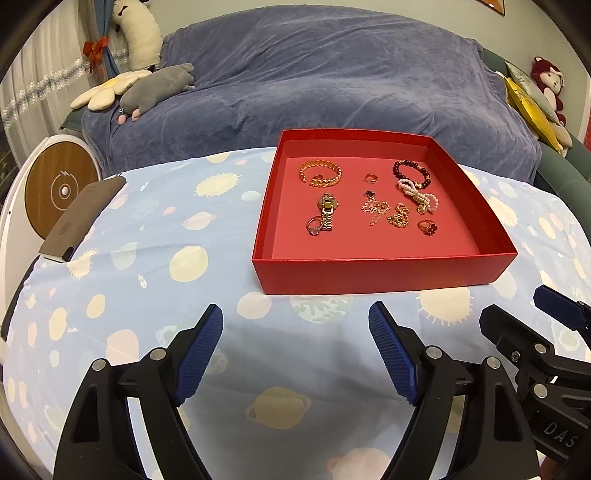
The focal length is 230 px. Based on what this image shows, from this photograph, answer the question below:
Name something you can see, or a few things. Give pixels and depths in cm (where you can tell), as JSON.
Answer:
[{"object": "pearl string", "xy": [419, 195]}, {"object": "dark flower", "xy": [430, 229], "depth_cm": 22.0}, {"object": "dark bead bracelet", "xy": [412, 171]}, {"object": "red box", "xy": [384, 275], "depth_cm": 16.3}, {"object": "gold bangle", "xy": [320, 172]}, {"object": "gold watch", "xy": [327, 211], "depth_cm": 24.9}]

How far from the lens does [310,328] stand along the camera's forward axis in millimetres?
170

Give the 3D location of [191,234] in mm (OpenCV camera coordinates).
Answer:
(-121, -16, 242)

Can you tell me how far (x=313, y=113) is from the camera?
2.167 ft

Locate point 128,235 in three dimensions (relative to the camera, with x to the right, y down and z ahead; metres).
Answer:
(-0.227, -0.017, 0.248)

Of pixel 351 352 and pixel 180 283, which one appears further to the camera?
pixel 180 283

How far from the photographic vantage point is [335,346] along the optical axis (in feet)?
0.53

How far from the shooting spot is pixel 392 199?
26.4 cm

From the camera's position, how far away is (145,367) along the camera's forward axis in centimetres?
5.7

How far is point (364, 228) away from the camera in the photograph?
0.774ft

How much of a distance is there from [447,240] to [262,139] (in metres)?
0.69

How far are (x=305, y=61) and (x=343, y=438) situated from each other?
1212 mm

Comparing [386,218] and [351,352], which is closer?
[351,352]

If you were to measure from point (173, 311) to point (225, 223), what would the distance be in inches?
4.47

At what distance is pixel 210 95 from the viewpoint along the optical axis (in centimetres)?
72.4

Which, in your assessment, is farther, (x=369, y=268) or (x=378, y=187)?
(x=378, y=187)

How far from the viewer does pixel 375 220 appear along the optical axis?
244 mm

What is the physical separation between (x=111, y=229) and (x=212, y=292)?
0.22m
